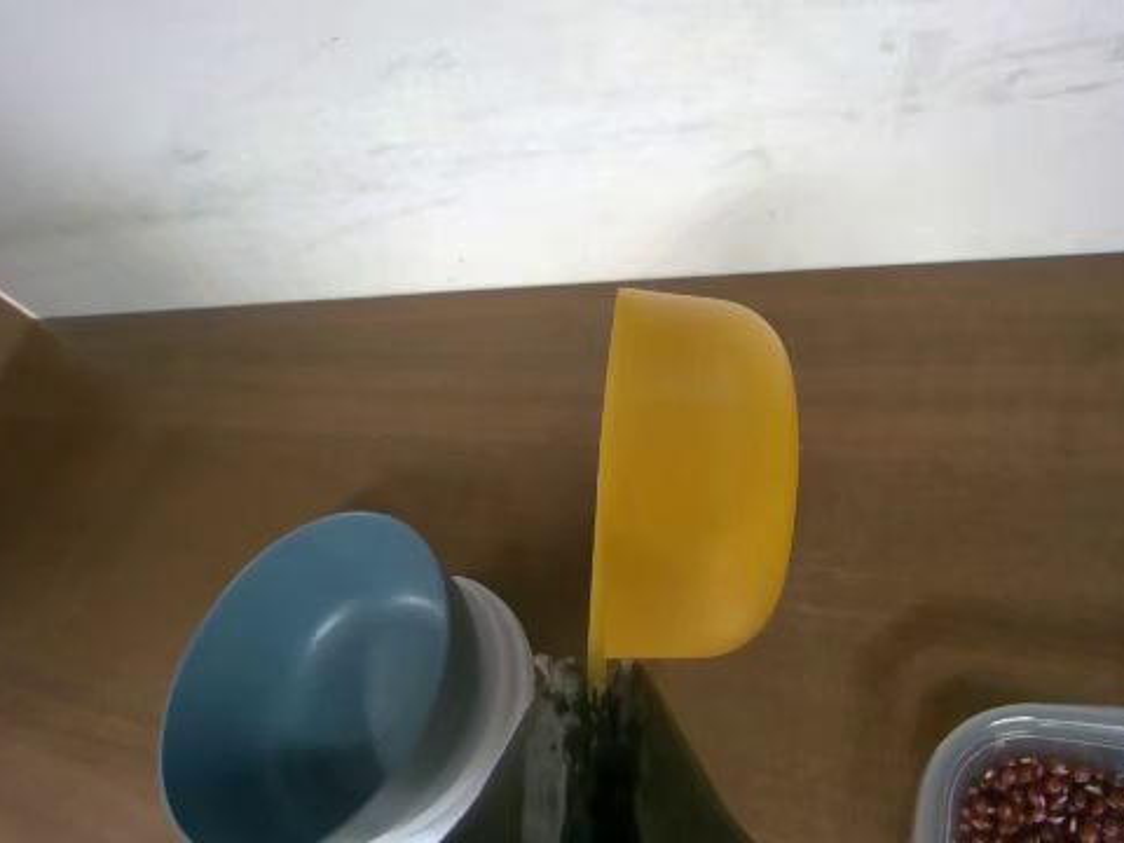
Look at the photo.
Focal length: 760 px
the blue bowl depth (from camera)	0.43 m
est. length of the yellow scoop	0.05 m
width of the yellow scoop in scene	0.03 m
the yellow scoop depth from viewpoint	0.10 m
